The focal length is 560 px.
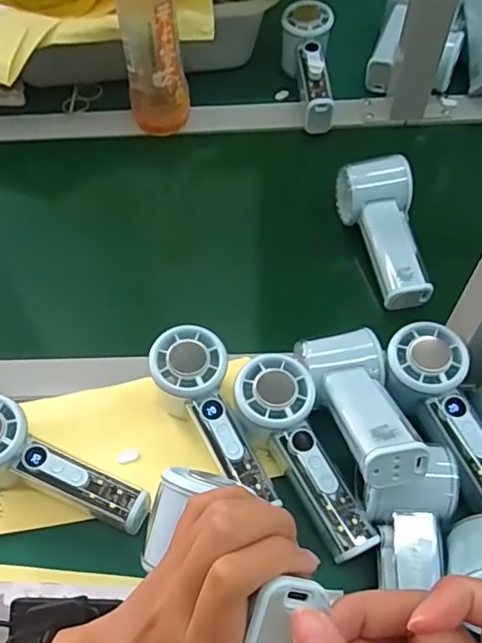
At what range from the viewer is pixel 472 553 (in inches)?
13.74

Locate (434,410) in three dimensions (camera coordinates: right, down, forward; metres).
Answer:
(0.143, 0.068, 0.414)

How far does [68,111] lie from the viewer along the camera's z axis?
70.2cm

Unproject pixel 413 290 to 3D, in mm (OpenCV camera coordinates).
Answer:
(148, -23, 501)

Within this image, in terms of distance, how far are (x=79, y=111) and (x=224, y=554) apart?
24.67 inches

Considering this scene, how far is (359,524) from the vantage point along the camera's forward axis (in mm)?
370

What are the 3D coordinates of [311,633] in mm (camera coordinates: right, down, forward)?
(25, 110, 182)

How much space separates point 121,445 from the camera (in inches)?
17.18

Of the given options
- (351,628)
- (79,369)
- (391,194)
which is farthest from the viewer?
(391,194)

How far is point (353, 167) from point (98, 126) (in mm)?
314

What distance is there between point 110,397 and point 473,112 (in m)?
0.51

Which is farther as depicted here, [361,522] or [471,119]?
[471,119]

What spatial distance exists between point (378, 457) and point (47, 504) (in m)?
0.25

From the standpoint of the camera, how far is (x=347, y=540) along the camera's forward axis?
36.3 cm

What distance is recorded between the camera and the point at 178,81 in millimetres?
631

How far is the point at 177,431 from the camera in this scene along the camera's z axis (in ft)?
1.46

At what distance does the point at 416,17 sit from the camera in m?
0.61

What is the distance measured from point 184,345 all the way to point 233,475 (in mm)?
103

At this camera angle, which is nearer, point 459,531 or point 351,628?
point 351,628

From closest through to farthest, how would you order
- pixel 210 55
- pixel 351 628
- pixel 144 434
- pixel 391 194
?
1. pixel 351 628
2. pixel 144 434
3. pixel 391 194
4. pixel 210 55

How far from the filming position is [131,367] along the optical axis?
49.3 cm

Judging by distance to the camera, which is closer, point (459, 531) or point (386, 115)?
point (459, 531)

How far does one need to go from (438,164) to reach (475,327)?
0.51m
